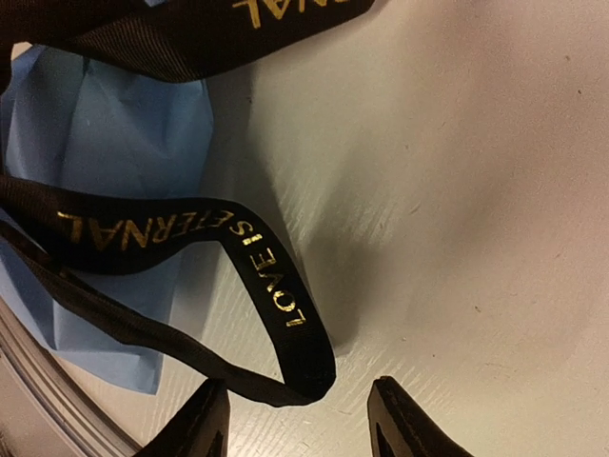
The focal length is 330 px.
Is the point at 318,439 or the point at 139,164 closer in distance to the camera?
the point at 139,164

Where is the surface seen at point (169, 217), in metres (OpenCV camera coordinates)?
(-0.038, -0.003, 0.094)

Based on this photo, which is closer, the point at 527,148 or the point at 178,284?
the point at 527,148

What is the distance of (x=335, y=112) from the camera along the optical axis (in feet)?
0.371

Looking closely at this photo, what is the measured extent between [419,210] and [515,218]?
36 mm

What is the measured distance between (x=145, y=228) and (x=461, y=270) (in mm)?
105

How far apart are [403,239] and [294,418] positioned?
10.0 cm

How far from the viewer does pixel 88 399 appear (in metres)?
0.204

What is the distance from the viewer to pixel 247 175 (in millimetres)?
128

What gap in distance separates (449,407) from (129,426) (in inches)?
8.53

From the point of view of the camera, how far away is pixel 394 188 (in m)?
0.111

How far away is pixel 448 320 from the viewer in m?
0.111

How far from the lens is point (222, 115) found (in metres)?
0.127

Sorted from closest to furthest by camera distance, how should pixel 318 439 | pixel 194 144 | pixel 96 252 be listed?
1. pixel 96 252
2. pixel 194 144
3. pixel 318 439

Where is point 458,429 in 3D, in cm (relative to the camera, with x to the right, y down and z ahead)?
(7.1, 8.9, 11.5)

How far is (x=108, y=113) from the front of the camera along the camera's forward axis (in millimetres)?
81

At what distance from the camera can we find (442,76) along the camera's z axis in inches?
3.88

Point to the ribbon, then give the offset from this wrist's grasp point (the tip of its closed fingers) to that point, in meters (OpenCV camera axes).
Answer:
(277,276), offset (-0.010, -0.034, 0.026)
